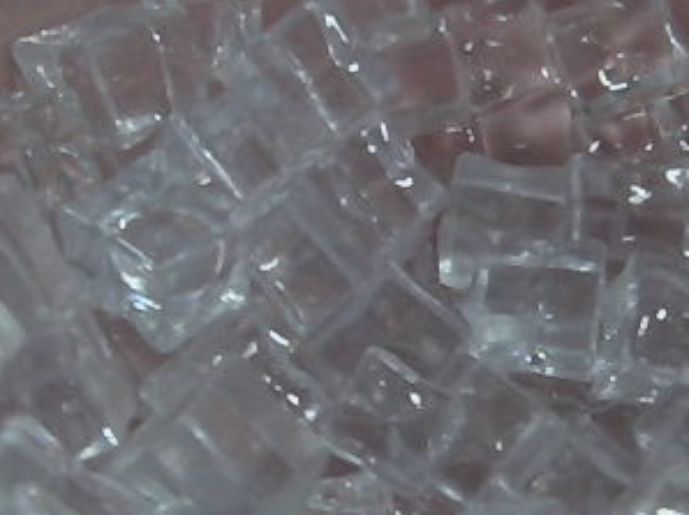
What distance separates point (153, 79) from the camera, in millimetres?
That's 203 mm.
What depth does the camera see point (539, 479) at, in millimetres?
Approximately 185 mm.
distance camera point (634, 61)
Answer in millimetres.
224 mm or so.
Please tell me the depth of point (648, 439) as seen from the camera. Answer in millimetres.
186 mm, roughly.
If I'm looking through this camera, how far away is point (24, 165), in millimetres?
Close to 186 mm.
